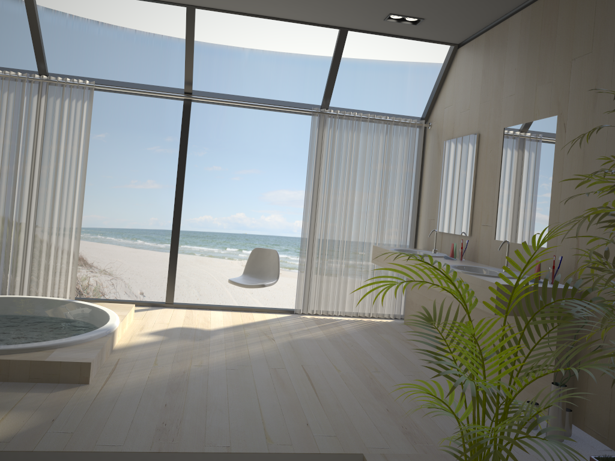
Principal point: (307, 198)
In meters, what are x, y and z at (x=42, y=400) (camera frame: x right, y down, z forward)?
(-1.37, 1.04, 2.75)

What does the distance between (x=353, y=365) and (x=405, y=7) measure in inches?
110

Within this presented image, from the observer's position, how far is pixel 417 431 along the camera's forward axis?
9.05 ft

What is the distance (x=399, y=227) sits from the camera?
551cm

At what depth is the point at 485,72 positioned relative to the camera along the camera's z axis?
4460 mm

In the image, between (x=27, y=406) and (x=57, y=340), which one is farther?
(x=57, y=340)

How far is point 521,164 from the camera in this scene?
382 cm

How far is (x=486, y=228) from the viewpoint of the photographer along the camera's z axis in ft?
13.9

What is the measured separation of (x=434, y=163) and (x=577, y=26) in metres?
2.19

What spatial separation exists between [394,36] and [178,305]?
10.8 ft

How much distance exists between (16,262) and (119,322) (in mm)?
1579

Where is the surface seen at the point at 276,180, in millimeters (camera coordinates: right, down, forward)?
(-908, -518, 15613)

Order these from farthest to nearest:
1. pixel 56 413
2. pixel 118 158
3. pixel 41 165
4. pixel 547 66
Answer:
pixel 118 158 → pixel 41 165 → pixel 547 66 → pixel 56 413

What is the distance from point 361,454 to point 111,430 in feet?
3.83

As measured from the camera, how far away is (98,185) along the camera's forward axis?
14.4 m

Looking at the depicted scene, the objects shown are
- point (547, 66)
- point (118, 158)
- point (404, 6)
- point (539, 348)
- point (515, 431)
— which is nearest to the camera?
point (515, 431)

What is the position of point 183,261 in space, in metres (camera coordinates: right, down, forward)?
(-3.56, 1.80, 15.25)

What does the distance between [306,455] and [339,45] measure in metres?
3.65

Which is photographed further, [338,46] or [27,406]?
[338,46]

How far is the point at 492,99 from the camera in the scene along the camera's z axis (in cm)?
430

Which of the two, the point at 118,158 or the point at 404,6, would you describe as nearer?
the point at 404,6

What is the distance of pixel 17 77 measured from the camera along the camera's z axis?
4851mm

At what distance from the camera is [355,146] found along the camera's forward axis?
214 inches
